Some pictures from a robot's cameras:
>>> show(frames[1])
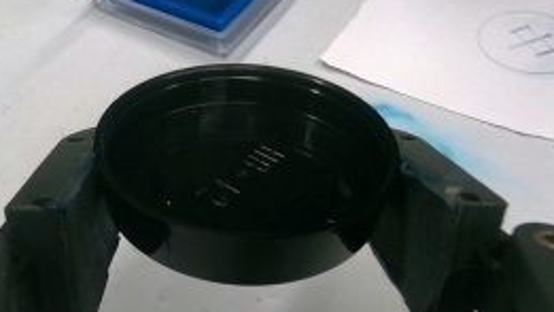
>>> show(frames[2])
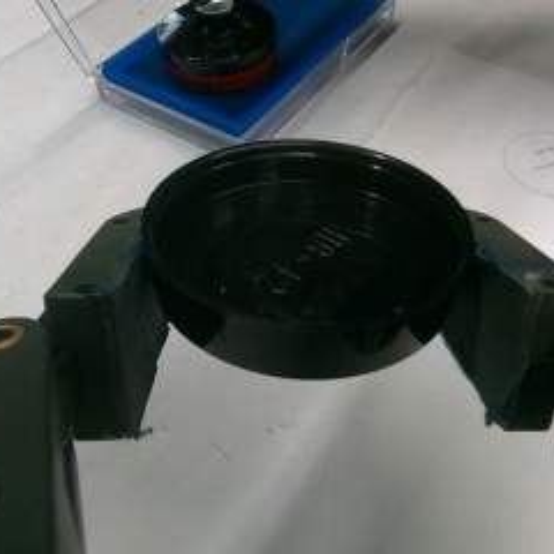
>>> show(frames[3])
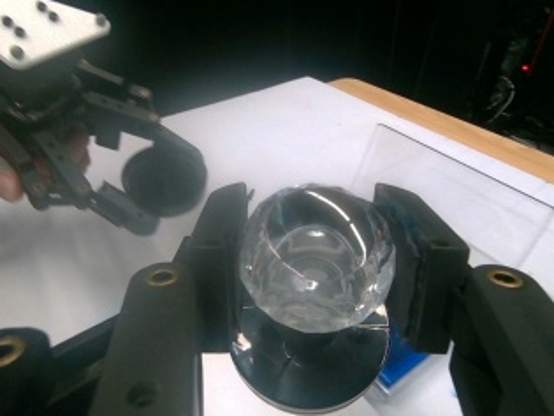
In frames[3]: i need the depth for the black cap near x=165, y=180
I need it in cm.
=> 24.0
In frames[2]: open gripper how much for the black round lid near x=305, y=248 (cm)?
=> 5.8
